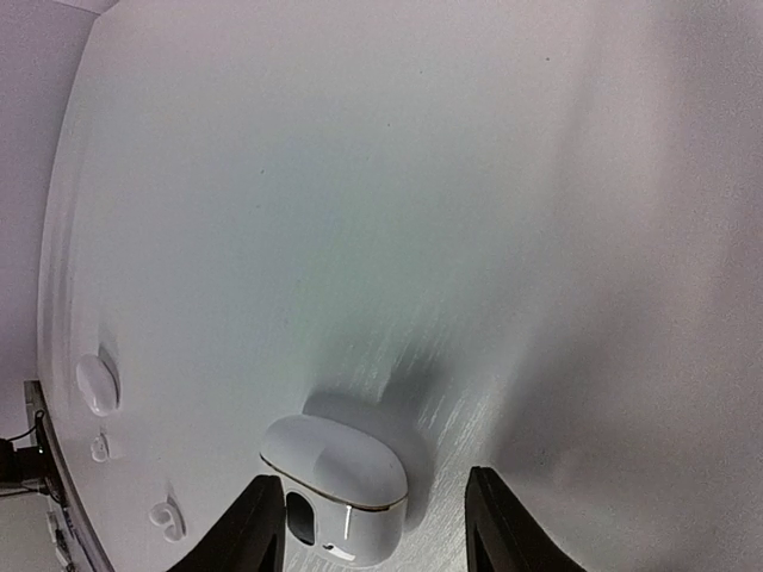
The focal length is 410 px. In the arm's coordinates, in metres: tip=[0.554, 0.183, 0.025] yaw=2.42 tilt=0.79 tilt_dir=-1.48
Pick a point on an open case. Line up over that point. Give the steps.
Open case: at (340, 484)
Spot straight below the gripper: (397, 479)
Gap right in the picture ≈ -0.013 m
Gap up in the picture ≈ -0.002 m
Picture right, in the arm's axes = (cos(yaw), sin(yaw)) = (cos(2.42), sin(2.42)) = (-0.751, 0.661)
Picture up, in the arm's axes = (-sin(yaw), cos(yaw)) = (-0.661, -0.751)
Move = gap right * picture right + gap up * picture up = -0.013 * (-0.751, 0.661) + (-0.002) * (-0.661, -0.751) = (0.011, -0.007) m
New position = tip + move = (0.554, 0.183) + (0.011, -0.007) = (0.565, 0.176) m
Length of the move = sqrt(0.011^2 + (-0.007)^2) = 0.013 m
Lined up to begin with (within 0.02 m)? 0.013 < 0.02, so yes
